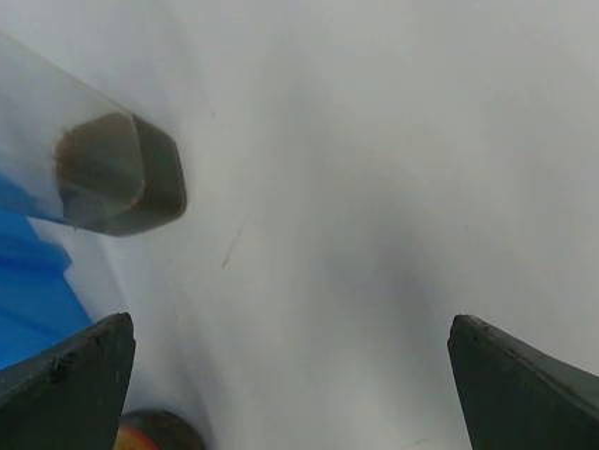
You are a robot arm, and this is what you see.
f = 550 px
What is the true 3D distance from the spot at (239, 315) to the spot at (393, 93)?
5.4 in
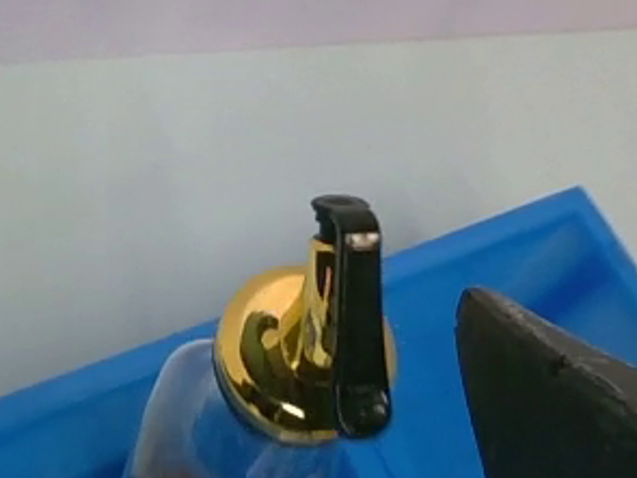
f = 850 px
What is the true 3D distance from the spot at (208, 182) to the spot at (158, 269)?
2.5 in
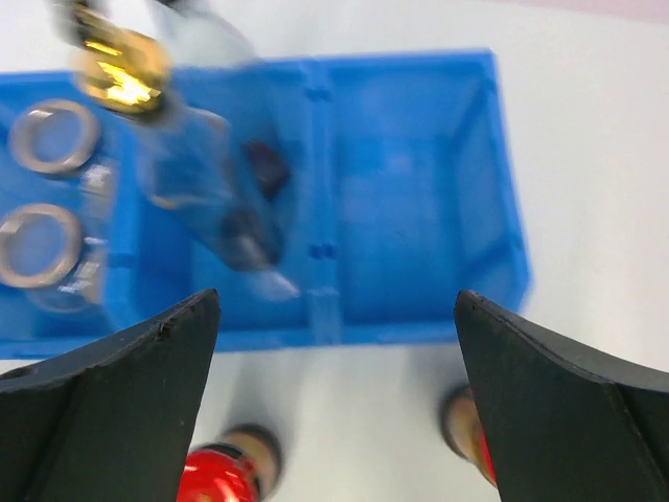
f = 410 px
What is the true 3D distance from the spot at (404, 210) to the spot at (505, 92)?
7.4 in
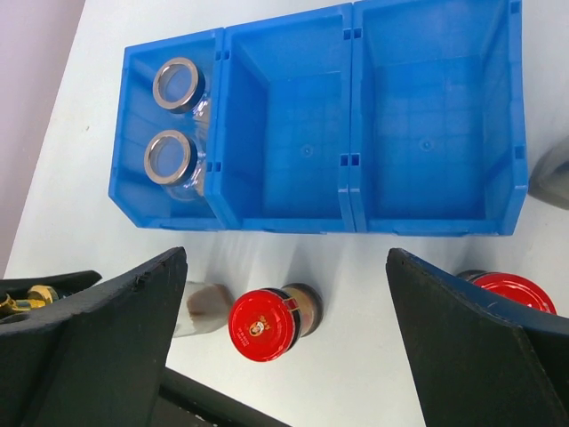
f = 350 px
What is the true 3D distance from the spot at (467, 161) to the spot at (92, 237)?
22.7 in
